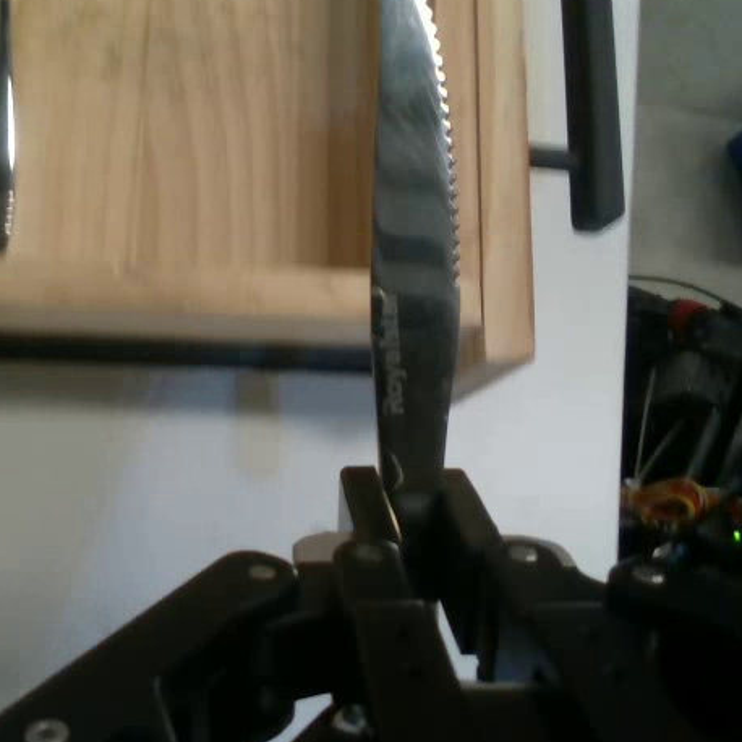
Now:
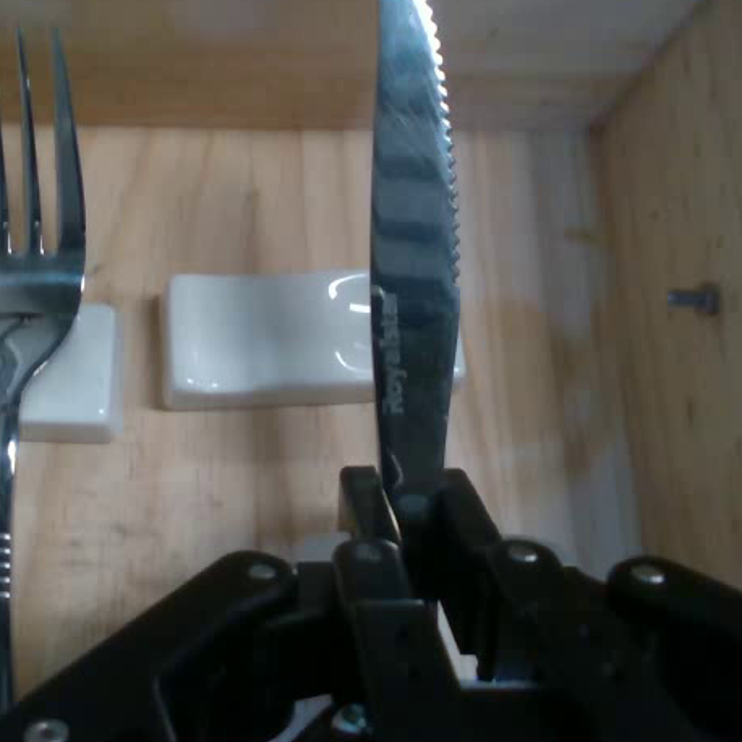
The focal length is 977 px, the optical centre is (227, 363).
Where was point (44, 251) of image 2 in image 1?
out of view
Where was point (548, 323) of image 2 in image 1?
out of view
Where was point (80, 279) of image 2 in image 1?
out of view
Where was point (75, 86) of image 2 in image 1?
out of view
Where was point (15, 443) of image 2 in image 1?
out of view
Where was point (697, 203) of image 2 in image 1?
out of view
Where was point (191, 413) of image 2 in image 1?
out of view
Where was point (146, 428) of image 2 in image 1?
out of view
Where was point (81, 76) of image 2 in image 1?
out of view
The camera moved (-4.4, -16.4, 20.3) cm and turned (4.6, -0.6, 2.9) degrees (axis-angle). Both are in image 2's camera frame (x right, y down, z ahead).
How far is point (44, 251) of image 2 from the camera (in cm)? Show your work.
Same point in image 1: out of view, so can't triangulate
Depth ≈ 24.1 cm
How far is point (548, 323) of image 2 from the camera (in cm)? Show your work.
Same point in image 1: out of view, so can't triangulate
Depth ≈ 26.6 cm
